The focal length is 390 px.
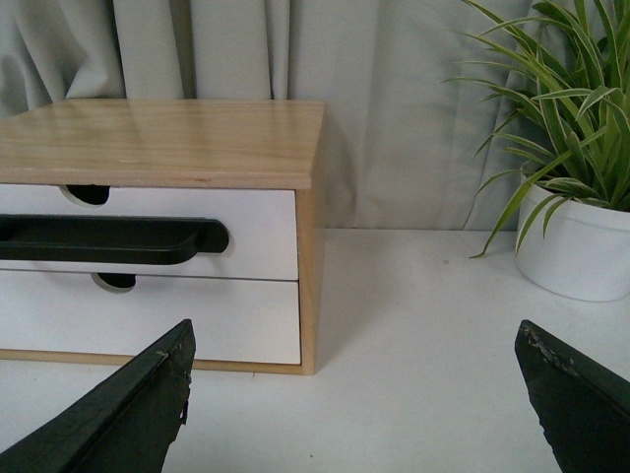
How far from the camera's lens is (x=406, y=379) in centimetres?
38.2

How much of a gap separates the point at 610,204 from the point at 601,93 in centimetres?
18.9

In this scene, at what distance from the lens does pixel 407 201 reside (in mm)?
608

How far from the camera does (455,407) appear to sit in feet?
1.167

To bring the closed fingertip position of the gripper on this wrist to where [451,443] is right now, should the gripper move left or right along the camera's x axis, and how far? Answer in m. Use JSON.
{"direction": "right", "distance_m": 0.107}

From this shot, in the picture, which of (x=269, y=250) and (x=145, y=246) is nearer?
(x=145, y=246)

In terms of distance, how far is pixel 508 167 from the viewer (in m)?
0.549

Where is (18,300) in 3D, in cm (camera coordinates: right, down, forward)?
(-27.1, 5.4, 35.4)

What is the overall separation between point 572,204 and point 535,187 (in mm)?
46

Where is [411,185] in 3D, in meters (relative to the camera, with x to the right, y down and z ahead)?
(0.146, -0.084, 0.592)

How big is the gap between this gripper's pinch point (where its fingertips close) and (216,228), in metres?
0.215

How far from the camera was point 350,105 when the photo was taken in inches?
20.50

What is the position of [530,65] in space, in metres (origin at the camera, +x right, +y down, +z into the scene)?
(0.221, -0.181, 0.399)

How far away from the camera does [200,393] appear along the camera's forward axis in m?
0.365

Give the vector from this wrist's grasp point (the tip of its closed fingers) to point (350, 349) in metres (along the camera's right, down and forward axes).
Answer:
(0.030, 0.092, 0.314)

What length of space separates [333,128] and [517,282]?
322 millimetres

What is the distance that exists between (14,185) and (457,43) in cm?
50.0

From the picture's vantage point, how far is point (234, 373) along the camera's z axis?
384 mm

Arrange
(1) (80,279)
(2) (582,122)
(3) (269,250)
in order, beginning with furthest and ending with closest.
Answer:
(2) (582,122)
(1) (80,279)
(3) (269,250)

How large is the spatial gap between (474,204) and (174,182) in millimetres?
471

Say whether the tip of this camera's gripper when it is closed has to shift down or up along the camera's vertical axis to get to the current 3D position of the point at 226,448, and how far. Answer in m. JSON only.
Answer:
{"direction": "down", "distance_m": 0.148}

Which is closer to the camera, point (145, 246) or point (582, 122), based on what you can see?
point (145, 246)

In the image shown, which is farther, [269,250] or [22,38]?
[22,38]

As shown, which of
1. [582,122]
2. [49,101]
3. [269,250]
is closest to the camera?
[269,250]

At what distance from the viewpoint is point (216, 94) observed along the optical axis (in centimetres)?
52.0

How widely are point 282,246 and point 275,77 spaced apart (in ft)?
0.959

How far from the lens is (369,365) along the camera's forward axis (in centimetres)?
39.6
